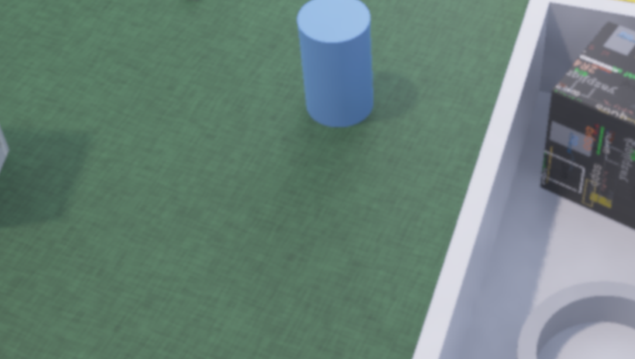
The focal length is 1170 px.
distance from the cylinder at (337, 59) to the surface at (630, 120)	7.0 inches
the cylinder at (337, 59) camera distance	26.9 inches
the surface at (630, 120) or the surface at (530, 134) farther away	the surface at (530, 134)
real distance the surface at (19, 178) to the surface at (116, 151)	2.3 inches
sensor-to-surface at (489, 273) distance	25.1 inches
